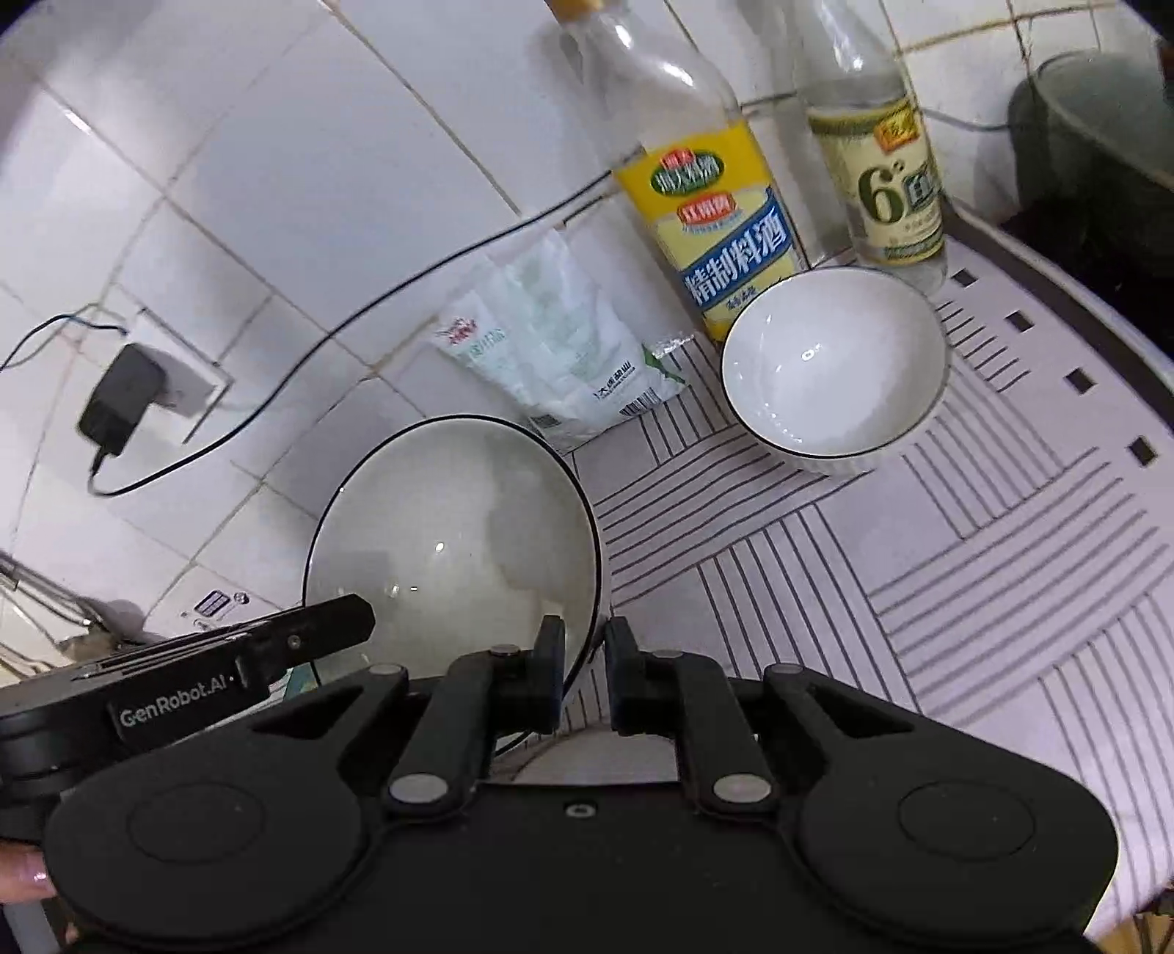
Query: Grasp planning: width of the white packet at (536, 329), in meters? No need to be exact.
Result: around 0.08 meters
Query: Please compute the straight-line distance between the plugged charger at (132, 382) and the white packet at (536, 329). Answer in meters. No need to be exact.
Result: around 0.28 meters
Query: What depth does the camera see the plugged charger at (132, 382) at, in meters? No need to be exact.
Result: around 0.26 meters
